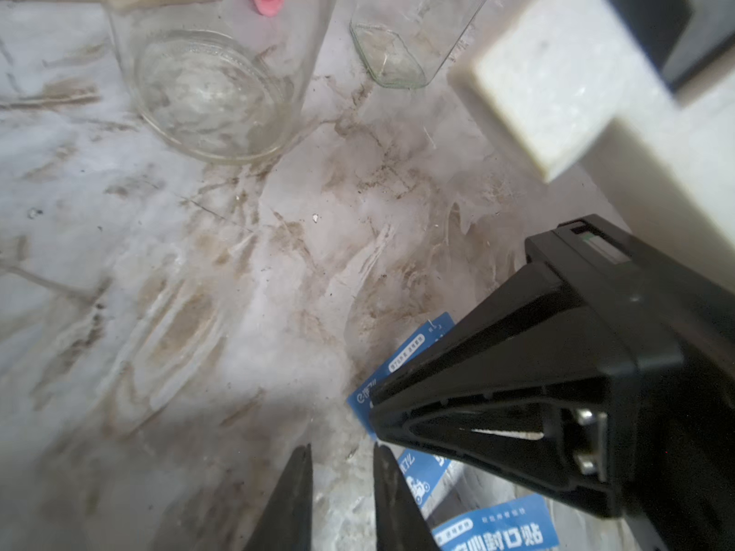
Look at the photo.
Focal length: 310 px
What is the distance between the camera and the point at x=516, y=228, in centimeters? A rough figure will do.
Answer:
22cm.
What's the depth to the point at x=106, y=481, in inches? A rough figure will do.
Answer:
Depth: 3in.
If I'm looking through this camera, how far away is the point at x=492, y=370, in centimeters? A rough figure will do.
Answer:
9cm.
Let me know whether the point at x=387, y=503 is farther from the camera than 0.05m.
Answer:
Yes
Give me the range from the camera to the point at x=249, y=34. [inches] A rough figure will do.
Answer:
Around 7in.
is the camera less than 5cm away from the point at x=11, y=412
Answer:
No
